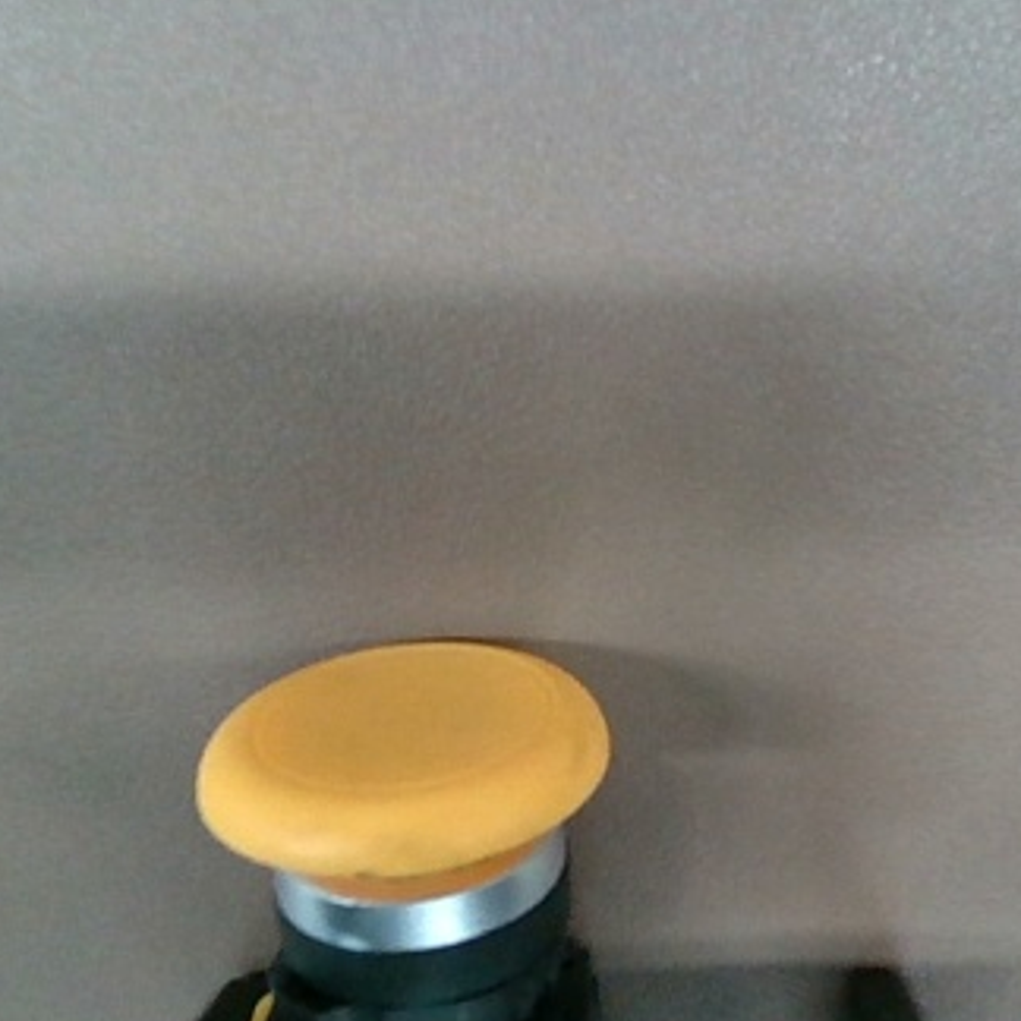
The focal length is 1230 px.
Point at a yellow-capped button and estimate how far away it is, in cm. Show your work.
Position in the image: (392, 764)
Endpoints: (200, 770), (603, 770)
Apparent span = 603 - 200 = 403 px
Actual span: about 3.8 cm
Distance from the camera = focal length * actual span / apparent span = 1230 * 3.8 / 403 = 11.6 cm
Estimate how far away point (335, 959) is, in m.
0.115
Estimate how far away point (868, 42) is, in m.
0.115
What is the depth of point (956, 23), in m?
0.114
